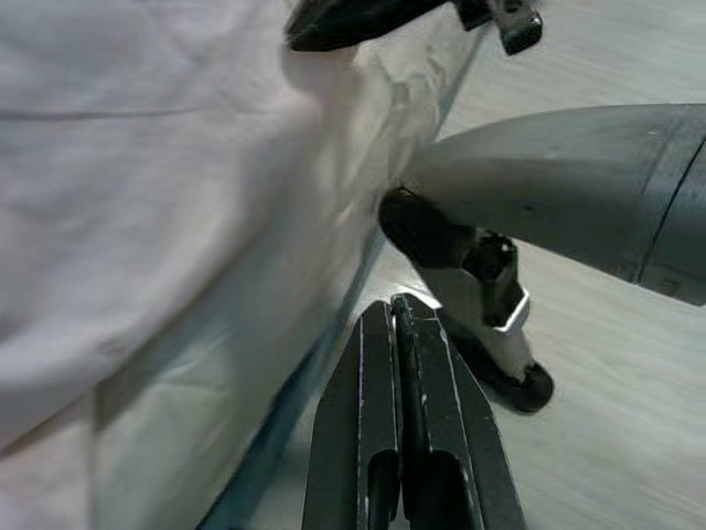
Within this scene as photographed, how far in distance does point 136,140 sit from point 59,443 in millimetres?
123

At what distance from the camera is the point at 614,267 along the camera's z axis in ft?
0.82

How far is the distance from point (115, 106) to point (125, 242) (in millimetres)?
50

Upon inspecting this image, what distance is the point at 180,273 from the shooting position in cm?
19.4

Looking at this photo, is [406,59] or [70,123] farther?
[406,59]

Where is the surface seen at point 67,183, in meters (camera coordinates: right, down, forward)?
(-0.101, -0.028, 0.153)

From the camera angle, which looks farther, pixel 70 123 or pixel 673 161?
pixel 673 161

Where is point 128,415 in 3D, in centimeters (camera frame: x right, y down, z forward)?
(-10.7, 7.0, 20.6)

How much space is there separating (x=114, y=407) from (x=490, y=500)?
192 millimetres

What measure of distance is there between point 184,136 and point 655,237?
0.22 meters

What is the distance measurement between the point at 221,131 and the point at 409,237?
0.18 meters

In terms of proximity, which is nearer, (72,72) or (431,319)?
(431,319)

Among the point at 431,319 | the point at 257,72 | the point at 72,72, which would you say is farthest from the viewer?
the point at 257,72

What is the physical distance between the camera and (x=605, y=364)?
684 millimetres

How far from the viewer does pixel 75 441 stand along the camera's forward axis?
0.595 ft

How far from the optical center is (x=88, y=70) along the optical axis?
152mm

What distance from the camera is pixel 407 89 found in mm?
410

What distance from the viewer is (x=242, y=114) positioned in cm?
20.1

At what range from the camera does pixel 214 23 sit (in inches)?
7.38

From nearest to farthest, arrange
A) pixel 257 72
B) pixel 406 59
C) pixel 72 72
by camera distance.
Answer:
1. pixel 72 72
2. pixel 257 72
3. pixel 406 59

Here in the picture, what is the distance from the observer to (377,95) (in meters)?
0.35

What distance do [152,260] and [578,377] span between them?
0.67 meters

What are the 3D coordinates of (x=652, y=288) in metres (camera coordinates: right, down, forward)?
(0.159, 0.013, 0.242)
